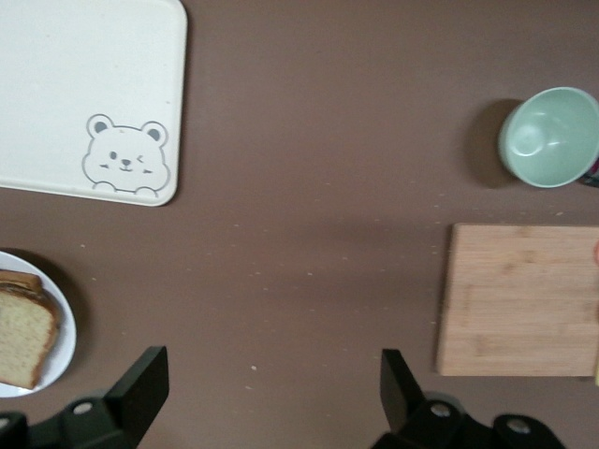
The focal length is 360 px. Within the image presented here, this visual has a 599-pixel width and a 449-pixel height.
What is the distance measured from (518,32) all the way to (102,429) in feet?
1.901

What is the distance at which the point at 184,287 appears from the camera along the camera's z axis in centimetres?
52.6

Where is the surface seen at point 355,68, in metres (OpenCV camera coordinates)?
(0.069, -0.204, 0.467)

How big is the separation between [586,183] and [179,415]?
27.52 inches

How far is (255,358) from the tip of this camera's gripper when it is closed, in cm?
41.9

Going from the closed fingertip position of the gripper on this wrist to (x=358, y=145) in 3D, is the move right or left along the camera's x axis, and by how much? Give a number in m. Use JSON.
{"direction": "right", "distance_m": 0.088}

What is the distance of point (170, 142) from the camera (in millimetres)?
477

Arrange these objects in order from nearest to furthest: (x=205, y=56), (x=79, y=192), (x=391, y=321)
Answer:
(x=205, y=56)
(x=79, y=192)
(x=391, y=321)

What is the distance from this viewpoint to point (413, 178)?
499 mm

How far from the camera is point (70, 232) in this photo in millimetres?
504

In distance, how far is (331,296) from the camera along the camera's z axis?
533 mm

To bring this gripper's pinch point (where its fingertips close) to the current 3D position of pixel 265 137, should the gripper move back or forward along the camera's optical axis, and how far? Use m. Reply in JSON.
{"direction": "forward", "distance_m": 0.319}

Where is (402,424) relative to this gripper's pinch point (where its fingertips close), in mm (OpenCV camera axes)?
(41, -1, -57)

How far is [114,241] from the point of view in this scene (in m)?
0.509

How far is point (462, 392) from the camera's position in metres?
0.572

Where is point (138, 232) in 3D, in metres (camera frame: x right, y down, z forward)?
(-0.229, 0.009, 0.506)

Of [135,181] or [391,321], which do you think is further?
[391,321]

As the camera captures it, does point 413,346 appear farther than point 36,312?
Yes

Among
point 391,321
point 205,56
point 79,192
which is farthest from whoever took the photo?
point 391,321

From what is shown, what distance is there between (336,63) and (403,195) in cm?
19.7

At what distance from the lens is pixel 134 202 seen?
0.494 m

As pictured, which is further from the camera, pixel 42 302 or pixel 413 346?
pixel 413 346

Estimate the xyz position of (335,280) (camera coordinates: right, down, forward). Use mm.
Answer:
(49, 79, 528)

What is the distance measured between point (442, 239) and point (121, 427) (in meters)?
0.484

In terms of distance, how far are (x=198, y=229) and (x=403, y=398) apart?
43.4cm

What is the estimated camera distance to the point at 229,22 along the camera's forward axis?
1.481ft

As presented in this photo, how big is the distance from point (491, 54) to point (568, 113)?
4.77 inches
